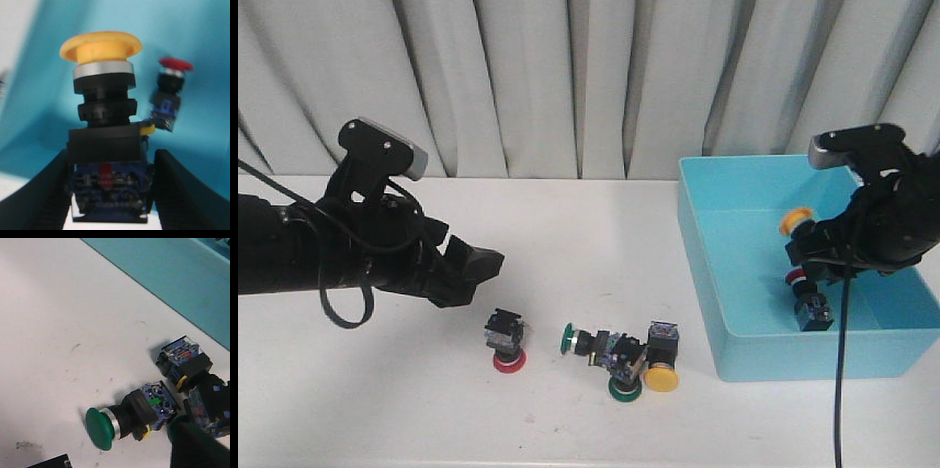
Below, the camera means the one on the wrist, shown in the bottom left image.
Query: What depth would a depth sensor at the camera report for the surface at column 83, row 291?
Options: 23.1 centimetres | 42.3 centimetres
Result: 42.3 centimetres
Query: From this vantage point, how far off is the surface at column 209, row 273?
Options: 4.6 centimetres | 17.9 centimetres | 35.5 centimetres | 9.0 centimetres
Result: 35.5 centimetres
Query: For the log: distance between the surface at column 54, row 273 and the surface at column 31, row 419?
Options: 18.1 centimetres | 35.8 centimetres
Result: 18.1 centimetres
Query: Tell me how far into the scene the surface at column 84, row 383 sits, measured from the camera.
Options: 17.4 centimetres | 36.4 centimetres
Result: 36.4 centimetres
